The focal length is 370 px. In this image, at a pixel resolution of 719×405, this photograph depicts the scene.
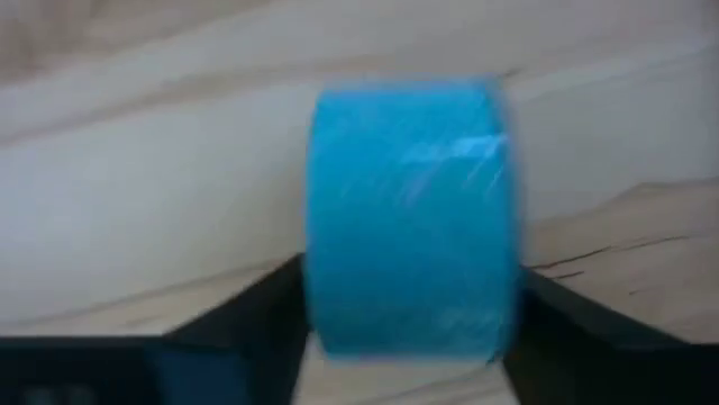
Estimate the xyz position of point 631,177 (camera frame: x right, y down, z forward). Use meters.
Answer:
(0.086, -0.009, 0.116)

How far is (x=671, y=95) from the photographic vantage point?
112 mm

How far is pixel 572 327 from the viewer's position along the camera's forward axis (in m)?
0.065

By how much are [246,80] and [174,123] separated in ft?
0.098

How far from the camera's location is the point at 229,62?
121mm

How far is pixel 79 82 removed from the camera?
0.126 meters

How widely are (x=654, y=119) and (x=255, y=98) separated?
0.128 metres

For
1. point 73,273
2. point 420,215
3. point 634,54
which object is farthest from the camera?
point 73,273

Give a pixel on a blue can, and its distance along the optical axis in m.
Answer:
(410, 219), 0.071 m

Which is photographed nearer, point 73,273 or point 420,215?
point 420,215

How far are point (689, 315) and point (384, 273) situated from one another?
0.118 meters

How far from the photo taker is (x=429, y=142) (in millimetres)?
73

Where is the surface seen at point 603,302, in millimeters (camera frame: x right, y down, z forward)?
(81, 33, 122)

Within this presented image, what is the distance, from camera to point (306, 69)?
120mm

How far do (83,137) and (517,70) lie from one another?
0.493ft

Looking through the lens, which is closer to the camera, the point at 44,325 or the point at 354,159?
the point at 354,159

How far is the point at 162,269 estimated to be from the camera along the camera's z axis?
0.134 m

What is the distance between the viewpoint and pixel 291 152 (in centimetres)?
12.4
